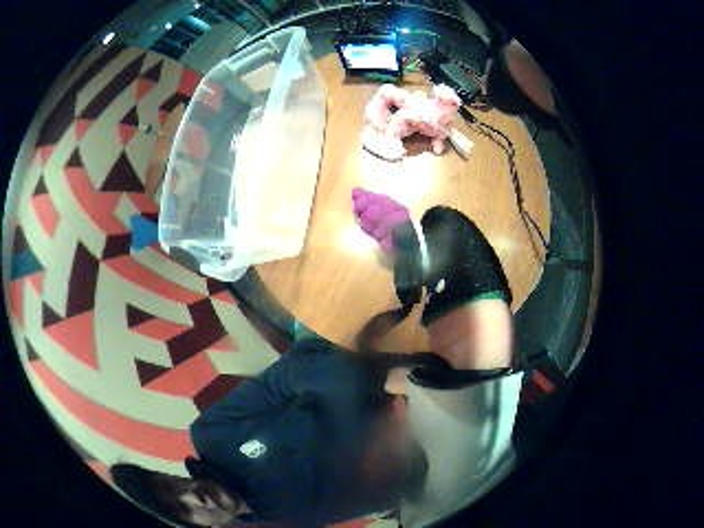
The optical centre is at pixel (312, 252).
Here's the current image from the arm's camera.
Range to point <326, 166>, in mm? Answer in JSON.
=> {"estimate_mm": 313}
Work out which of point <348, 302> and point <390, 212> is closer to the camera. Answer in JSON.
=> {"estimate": "point <390, 212>"}
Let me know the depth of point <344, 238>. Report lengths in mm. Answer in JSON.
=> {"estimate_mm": 306}
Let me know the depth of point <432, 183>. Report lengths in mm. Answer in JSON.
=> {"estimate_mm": 237}
